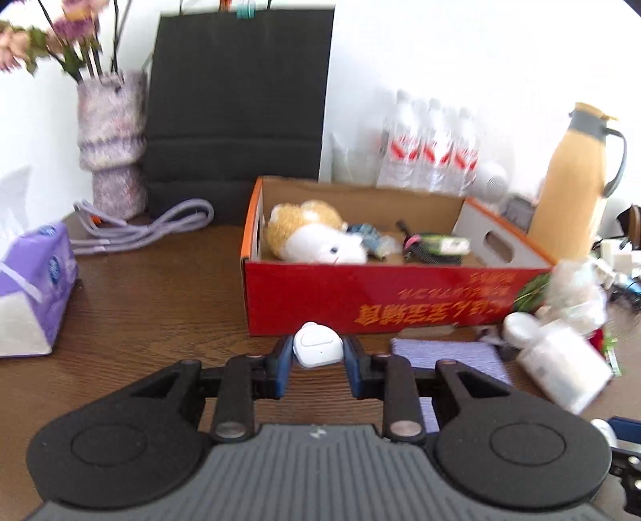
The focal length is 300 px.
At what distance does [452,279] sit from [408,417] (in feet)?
0.614

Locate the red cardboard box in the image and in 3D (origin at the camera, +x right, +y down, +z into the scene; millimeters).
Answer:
(373, 298), at (41, 23, 226)

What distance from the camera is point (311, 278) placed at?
207 millimetres

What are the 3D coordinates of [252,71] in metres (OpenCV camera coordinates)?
(-0.088, -0.257, 0.324)

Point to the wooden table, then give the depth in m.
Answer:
(160, 304), 0.253 m

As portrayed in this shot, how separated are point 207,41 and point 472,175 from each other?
48.9 cm

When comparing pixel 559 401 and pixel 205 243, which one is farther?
pixel 205 243

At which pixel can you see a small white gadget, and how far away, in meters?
[319, 349], 0.133 meters

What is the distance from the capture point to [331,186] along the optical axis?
1.316 feet

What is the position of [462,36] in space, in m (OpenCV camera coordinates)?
(0.269, -0.437, 0.389)

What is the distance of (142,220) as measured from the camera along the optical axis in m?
0.410

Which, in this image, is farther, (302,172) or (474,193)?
(474,193)

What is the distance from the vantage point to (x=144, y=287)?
0.272 m

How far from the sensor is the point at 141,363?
19.2 centimetres

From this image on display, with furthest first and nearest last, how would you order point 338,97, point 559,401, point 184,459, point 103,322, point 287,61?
point 338,97
point 287,61
point 103,322
point 559,401
point 184,459

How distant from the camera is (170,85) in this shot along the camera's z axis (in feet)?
1.035

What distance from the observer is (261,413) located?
17.5 centimetres

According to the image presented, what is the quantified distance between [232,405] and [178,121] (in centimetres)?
40.2

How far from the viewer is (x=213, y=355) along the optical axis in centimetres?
21.2

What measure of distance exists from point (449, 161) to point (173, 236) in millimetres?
465
